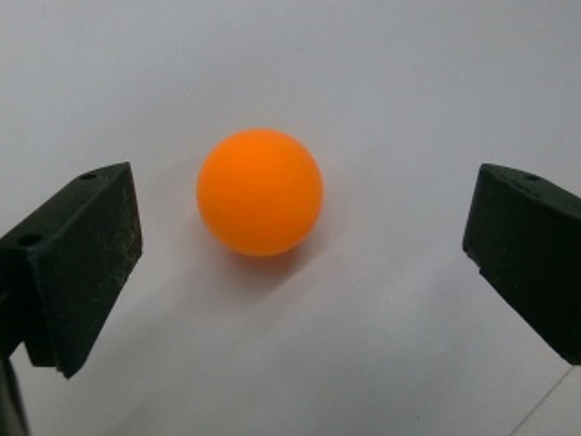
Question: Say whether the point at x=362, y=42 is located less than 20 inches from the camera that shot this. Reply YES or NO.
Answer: YES

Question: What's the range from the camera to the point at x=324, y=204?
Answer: 5.8 inches

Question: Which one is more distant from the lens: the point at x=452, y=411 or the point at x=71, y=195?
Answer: the point at x=452, y=411

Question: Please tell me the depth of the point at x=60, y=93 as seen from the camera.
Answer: 6.2 inches

